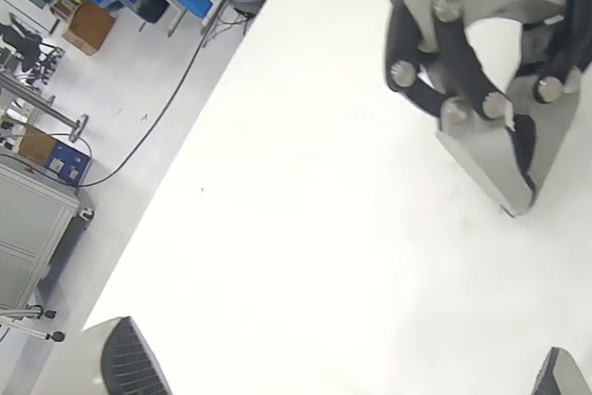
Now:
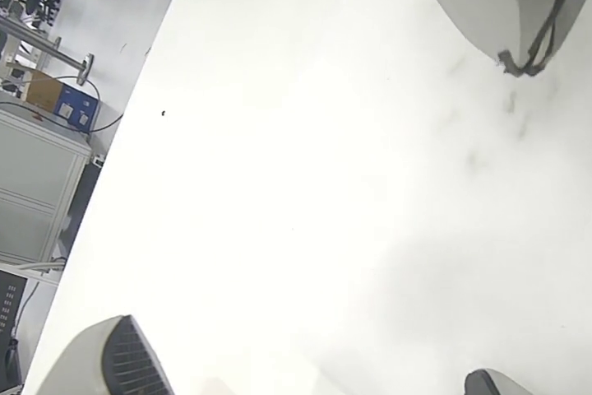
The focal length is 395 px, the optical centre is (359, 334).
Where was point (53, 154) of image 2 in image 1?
[41, 205]
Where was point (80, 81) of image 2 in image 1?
[72, 139]
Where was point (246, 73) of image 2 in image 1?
[282, 171]
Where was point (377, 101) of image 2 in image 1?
[391, 205]
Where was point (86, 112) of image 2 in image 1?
[77, 167]
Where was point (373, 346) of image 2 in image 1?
[390, 375]
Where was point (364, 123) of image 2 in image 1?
[381, 218]
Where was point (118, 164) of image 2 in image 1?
[156, 229]
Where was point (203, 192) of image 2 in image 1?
[243, 258]
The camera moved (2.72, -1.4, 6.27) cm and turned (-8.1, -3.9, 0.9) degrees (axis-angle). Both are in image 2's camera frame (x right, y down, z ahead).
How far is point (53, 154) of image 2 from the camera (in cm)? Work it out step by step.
Match in image 1: (41, 205)
Lens distortion: too large to triangulate
Depth by eye ≈ 249.2 cm
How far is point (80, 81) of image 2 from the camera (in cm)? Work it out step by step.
Match in image 1: (72, 139)
Lens distortion: too large to triangulate
Depth by eye ≈ 349.6 cm
